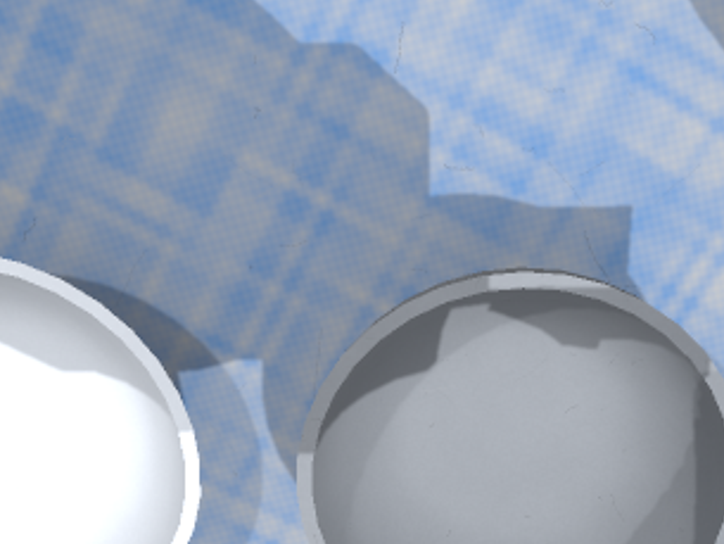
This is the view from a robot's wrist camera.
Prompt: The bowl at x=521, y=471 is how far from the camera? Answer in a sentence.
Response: I'd say 0.183 metres.

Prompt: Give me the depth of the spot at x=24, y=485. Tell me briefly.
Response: 0.197 metres from the camera.

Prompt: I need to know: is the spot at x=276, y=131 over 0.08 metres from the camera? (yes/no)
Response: Yes.

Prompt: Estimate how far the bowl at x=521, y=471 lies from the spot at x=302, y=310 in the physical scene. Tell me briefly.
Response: Estimated: 0.062 metres.

